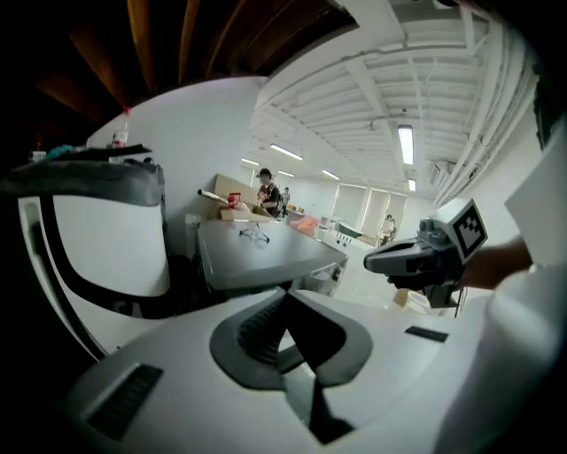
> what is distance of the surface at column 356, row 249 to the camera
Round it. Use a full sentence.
The surface at column 356, row 249 is at a depth of 3.0 m.
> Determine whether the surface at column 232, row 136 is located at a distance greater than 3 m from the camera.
No.
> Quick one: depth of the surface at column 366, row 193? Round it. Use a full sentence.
From where the picture was taken, the surface at column 366, row 193 is about 5.5 m away.
